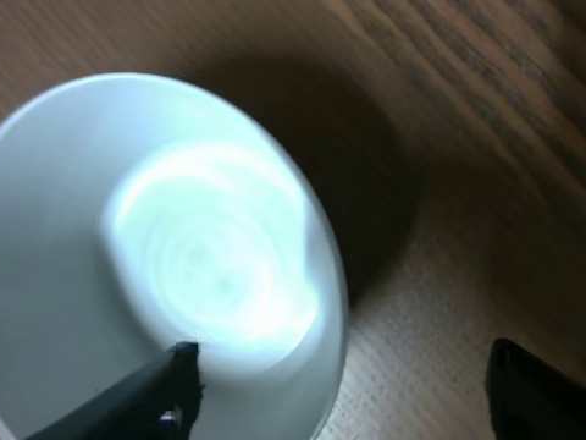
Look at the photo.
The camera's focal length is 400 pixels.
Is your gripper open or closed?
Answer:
Your gripper is open.
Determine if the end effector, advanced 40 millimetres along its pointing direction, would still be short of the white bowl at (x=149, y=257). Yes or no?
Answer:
yes
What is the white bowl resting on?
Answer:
The white bowl is resting on a brown wooden surface.
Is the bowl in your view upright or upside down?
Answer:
The bowl is upright.
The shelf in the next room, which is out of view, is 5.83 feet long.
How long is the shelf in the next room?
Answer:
The shelf in the next room is 5.83 feet long.
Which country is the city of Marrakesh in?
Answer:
Marrakesh is in Morocco.
